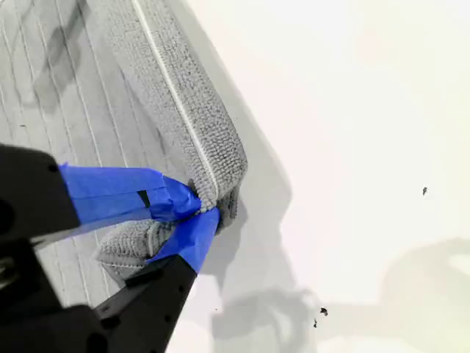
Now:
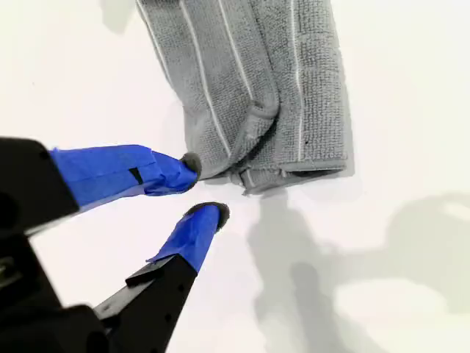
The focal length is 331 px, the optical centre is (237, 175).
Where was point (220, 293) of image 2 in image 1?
out of view
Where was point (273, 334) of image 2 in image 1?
out of view
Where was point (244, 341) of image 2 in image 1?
out of view
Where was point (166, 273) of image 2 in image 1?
on the gripper
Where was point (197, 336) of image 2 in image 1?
out of view
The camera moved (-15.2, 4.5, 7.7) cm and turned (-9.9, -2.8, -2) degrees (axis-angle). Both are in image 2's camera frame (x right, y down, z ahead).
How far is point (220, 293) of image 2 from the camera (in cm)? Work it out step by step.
In image 1: out of view, so can't triangulate
Estimated depth ≈ 22.6 cm
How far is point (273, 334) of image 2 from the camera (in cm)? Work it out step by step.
In image 1: out of view, so can't triangulate
Estimated depth ≈ 21.4 cm
